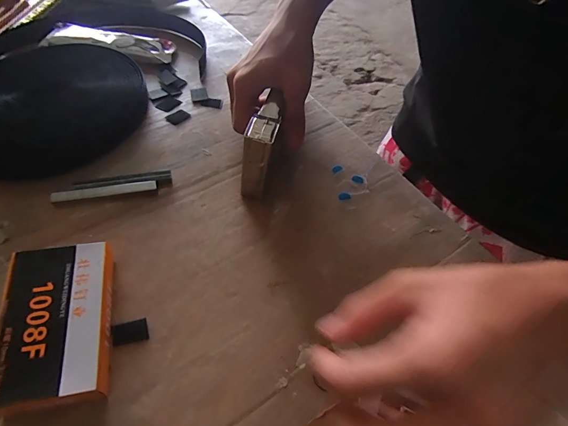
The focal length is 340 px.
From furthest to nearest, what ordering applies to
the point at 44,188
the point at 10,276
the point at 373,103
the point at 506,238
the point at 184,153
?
the point at 373,103, the point at 506,238, the point at 184,153, the point at 44,188, the point at 10,276

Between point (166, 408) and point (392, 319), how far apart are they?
0.157m

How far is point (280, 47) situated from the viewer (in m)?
0.305

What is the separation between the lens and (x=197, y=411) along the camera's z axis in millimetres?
222

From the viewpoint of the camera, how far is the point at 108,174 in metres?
0.316

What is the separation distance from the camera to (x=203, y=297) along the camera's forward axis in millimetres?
271

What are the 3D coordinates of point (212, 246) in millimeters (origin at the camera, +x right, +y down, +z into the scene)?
(-63, 29, 299)

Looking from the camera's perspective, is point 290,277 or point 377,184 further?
point 377,184

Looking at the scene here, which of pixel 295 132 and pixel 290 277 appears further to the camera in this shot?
pixel 295 132

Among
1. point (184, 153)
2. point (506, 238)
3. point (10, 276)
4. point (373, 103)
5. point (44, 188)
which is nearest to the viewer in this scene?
point (10, 276)

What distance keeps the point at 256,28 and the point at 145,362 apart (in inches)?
99.31

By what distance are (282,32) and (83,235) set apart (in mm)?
252

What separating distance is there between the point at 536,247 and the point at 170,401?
41.1 centimetres

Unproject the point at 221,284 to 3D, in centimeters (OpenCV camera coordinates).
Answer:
(-5.2, 5.9, 27.9)

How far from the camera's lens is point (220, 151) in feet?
1.187

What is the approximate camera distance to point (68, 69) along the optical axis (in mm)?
376

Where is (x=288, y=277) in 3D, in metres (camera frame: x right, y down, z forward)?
(0.003, 0.054, 0.286)

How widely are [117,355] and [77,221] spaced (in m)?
0.127

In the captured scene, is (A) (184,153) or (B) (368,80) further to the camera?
(B) (368,80)

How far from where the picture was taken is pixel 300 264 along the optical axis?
0.294 m

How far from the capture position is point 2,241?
0.268m

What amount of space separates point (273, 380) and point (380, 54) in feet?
7.254

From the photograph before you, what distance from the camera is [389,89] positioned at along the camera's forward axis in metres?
1.962
